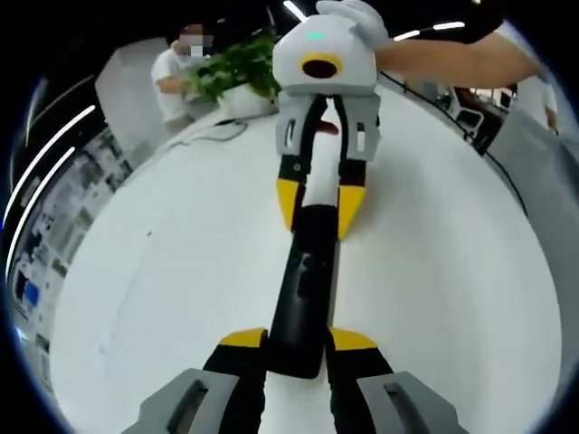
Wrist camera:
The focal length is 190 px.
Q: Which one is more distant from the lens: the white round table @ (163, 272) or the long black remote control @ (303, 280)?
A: the white round table
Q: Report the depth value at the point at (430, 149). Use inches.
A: 10.4 inches
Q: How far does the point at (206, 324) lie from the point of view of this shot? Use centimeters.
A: 14.2 centimeters
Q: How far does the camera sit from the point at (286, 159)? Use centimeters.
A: 15.6 centimeters
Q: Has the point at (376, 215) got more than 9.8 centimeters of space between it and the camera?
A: yep
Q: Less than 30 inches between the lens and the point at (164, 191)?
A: yep
